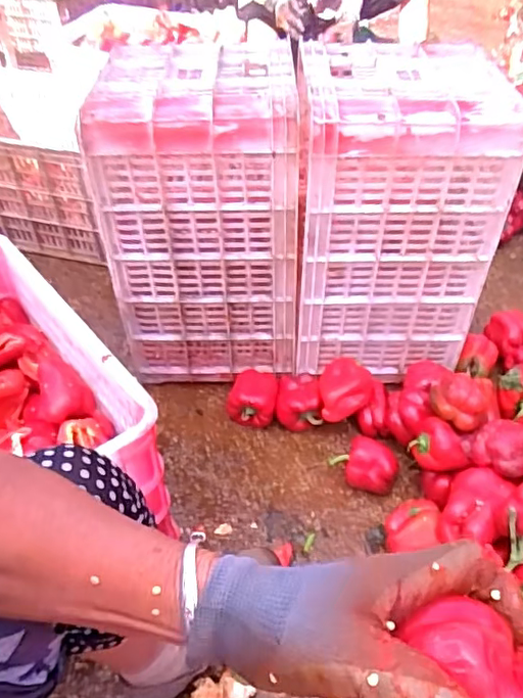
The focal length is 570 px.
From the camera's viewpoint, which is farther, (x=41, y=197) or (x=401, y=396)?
(x=41, y=197)

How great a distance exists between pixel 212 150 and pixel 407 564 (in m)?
0.646

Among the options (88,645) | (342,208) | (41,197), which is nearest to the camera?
(88,645)

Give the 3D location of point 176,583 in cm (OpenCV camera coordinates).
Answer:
(-4.2, 11.5, 28.1)

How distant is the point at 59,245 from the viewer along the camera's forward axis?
1.400m

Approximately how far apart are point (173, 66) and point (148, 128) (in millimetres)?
232

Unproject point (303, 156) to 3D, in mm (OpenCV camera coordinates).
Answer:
(77, -347, 1048)

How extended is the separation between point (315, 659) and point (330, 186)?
2.217ft

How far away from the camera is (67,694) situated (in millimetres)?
709

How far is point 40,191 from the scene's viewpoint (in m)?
1.319

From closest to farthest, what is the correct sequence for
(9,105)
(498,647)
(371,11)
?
(498,647)
(9,105)
(371,11)

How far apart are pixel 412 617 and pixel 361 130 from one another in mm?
651

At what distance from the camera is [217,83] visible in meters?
0.843

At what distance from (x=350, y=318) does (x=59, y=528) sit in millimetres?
739

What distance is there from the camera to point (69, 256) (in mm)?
1408

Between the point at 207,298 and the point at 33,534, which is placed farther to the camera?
the point at 207,298

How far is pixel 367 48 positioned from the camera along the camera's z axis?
3.096 feet

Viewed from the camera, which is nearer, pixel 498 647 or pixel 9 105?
pixel 498 647

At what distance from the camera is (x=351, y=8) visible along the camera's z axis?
1947 mm

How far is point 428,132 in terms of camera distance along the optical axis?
758mm

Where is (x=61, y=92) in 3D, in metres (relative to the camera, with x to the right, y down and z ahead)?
(-0.550, -0.706, 1.613)

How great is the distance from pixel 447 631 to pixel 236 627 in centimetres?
9.4

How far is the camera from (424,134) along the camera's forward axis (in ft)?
2.488
